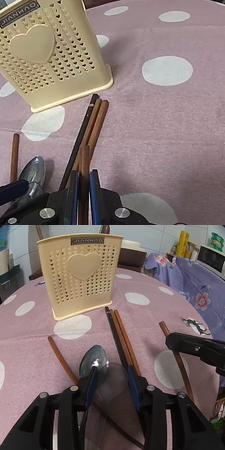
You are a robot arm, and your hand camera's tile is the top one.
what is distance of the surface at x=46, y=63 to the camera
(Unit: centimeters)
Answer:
Roughly 22.1 centimeters.
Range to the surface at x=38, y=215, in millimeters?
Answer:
Roughly 69 millimeters.
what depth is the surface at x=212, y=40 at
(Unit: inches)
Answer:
Its depth is about 10.7 inches.
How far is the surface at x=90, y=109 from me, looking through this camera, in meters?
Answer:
0.236 meters, roughly.
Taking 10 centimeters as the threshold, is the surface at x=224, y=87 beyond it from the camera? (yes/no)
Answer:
yes
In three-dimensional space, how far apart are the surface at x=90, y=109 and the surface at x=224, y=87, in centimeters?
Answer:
Somewhere around 16.9 centimeters.
